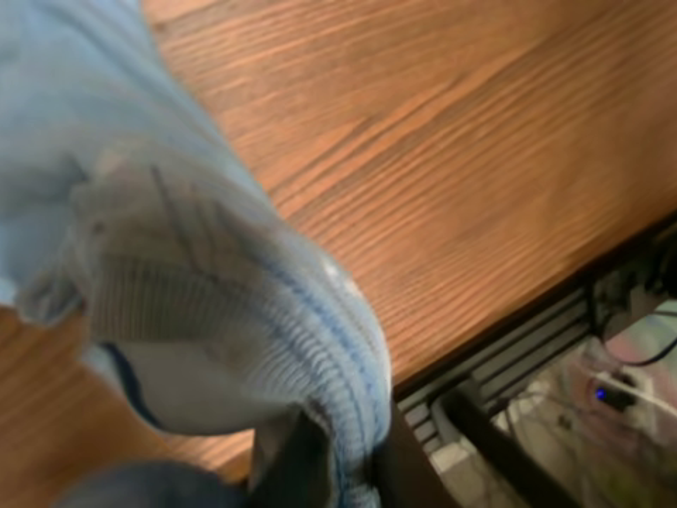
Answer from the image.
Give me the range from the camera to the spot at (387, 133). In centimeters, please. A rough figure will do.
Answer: ~31 cm
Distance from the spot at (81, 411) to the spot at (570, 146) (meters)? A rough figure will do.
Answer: ~0.40 m
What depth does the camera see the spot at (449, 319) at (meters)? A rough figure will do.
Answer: ~0.37 m
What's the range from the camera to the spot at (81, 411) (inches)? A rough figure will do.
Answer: ~11 in
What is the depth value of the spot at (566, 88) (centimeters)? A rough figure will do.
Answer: ~35 cm
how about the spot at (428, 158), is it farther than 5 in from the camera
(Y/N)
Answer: Y
